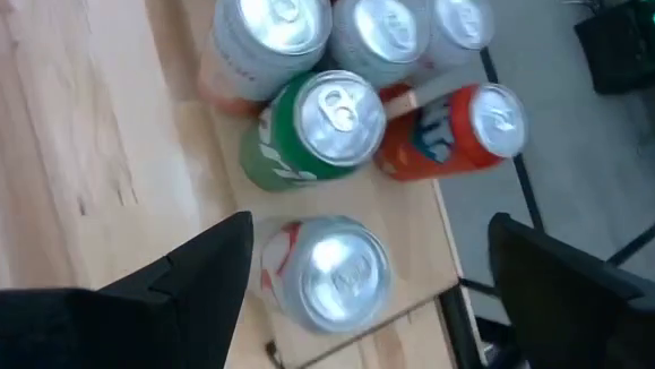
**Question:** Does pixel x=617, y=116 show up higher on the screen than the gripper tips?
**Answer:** yes

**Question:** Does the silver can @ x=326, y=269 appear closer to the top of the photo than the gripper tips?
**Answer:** no

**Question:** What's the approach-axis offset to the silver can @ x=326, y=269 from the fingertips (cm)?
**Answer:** 7.0cm

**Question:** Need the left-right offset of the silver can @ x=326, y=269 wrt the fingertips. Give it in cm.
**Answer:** left: 1.7cm

